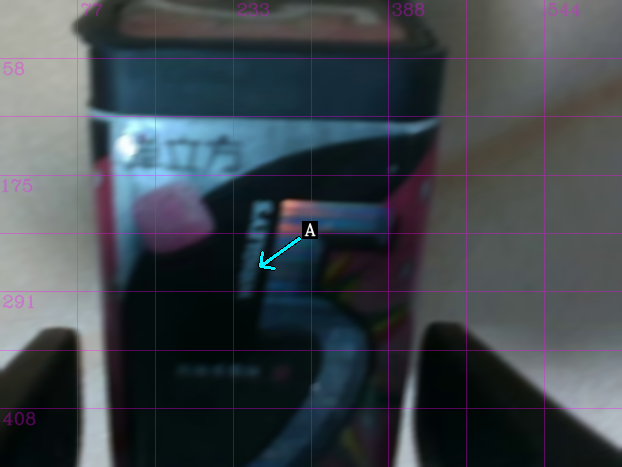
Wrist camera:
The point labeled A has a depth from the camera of 10 cm.
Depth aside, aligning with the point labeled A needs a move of 0 cm right and 3 cm up.
